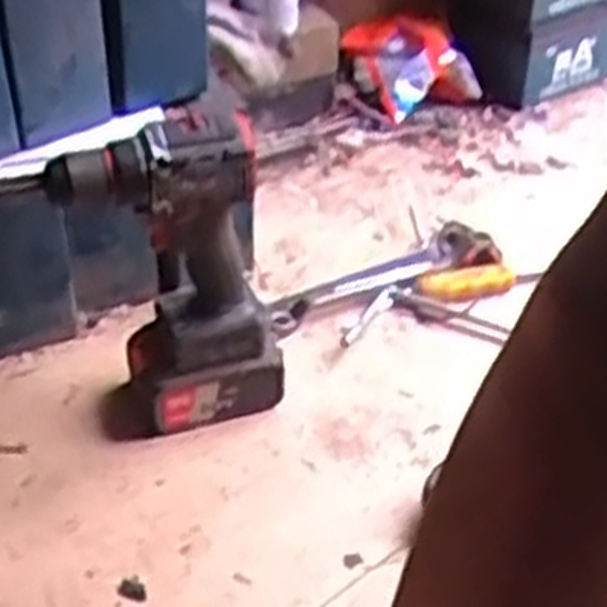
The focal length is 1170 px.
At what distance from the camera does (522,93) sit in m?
1.345

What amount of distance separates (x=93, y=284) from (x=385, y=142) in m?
0.422

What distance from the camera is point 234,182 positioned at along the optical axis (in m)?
0.820

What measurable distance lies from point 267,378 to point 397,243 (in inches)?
10.88

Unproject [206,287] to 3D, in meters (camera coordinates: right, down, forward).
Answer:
(-0.073, -0.012, 0.890)

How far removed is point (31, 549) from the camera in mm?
835

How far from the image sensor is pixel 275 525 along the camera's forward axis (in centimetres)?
83.9

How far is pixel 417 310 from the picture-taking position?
103.9 cm

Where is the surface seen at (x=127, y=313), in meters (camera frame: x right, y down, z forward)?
(-0.153, 0.009, 1.032)

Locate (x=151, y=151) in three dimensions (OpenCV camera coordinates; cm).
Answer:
(-10.0, -10.0, 77.7)

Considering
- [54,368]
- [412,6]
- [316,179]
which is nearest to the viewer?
[54,368]

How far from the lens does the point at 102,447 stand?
91.3 cm

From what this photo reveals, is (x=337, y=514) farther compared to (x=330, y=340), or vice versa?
(x=330, y=340)

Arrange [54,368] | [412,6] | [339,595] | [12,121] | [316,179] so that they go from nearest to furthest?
[339,595], [12,121], [54,368], [316,179], [412,6]

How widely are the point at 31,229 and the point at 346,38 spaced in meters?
0.536

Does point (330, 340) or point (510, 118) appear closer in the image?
point (330, 340)

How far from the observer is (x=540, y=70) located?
1.345 m

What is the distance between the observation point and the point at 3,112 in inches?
34.27

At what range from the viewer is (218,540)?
83.1 centimetres

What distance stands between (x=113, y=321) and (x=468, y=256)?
1.080ft

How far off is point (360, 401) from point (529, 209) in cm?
35.3

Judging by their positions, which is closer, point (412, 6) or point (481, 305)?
point (481, 305)

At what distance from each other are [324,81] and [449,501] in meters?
0.933
